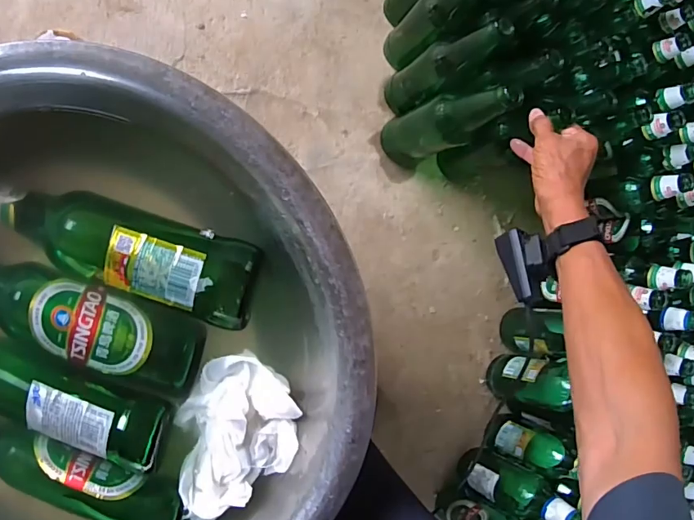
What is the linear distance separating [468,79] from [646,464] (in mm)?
480

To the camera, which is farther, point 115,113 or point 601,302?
point 601,302

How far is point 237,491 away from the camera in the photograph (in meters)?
0.37

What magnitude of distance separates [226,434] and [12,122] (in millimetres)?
306

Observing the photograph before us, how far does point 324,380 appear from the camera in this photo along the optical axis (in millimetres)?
375

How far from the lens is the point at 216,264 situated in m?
0.35

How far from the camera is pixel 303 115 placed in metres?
0.66

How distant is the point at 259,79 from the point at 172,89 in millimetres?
365

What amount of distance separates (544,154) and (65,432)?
0.49 metres

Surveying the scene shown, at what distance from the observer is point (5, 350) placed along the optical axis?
1.069ft

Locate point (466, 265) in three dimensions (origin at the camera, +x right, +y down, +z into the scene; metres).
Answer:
(0.181, 0.011, 0.754)

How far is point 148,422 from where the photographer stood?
36.9 cm

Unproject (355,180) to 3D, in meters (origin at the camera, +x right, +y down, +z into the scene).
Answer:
(0.011, -0.109, 0.685)

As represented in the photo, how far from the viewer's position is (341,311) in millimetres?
346

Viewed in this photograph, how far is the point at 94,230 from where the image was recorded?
13.56 inches

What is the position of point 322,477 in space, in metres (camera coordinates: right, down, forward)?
(-0.015, 0.166, 0.355)

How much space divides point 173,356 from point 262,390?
7.2 cm

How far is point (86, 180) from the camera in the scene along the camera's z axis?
0.38 metres

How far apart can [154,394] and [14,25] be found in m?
0.53
